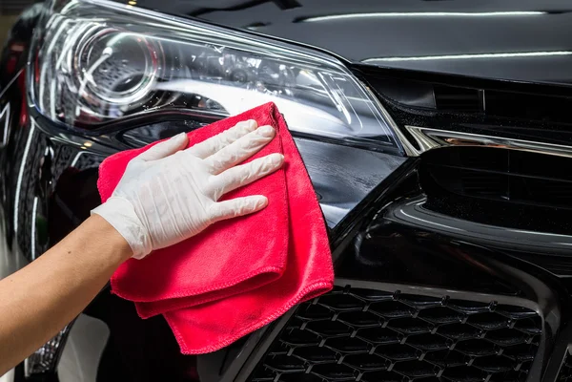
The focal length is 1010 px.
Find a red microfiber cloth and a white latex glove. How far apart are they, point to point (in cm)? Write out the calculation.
Red microfiber cloth: pixel (233, 252), depth: about 102.8 cm
White latex glove: pixel (187, 187), depth: about 109.3 cm
Gap across the image: about 8.4 cm
Depth gap = 109.3 - 102.8 = 6.5 cm
Straight-line distance = sqrt(gap across the image^2 + depth gap^2) = sqrt(8.4^2 + 6.5^2) = 10.6 cm
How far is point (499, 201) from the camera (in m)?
1.07
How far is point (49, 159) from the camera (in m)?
1.11
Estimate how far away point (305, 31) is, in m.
1.07
